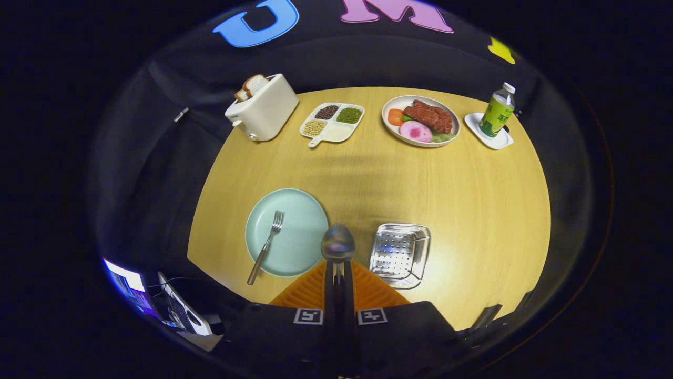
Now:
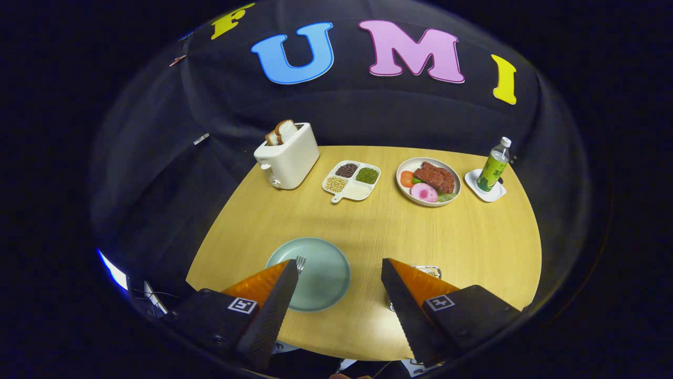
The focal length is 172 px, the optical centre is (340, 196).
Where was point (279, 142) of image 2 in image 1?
[249, 97]
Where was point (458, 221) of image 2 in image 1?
[457, 166]
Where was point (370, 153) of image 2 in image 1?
[353, 94]
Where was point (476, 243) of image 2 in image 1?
[478, 195]
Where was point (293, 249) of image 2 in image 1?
[271, 203]
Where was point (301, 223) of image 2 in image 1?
[279, 175]
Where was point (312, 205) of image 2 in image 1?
[290, 152]
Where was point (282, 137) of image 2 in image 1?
[251, 92]
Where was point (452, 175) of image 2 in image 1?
[450, 115]
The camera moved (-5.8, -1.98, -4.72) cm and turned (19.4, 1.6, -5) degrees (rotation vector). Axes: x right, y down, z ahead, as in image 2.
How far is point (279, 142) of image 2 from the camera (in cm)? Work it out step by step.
In image 1: (249, 97)
Lens distortion: too large to triangulate
Estimated depth ~ 49.4 cm
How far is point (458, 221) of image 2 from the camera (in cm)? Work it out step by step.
In image 1: (457, 166)
Lens distortion: too large to triangulate
Estimated depth ~ 36.7 cm
